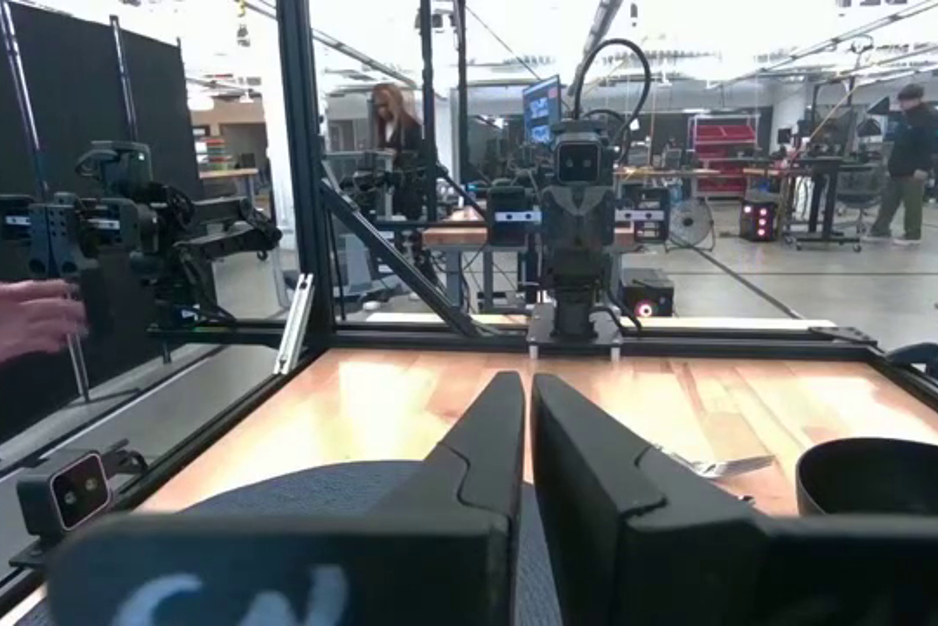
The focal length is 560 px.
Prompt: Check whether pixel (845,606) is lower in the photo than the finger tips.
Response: Yes.

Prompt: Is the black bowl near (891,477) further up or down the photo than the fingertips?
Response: In the photo, the black bowl near (891,477) appears further down.

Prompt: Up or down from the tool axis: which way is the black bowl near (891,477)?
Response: You'd move down.

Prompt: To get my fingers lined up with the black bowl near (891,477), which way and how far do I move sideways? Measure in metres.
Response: Probably 0.292 metres right.

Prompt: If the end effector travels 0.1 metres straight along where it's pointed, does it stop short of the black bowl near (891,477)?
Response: yes

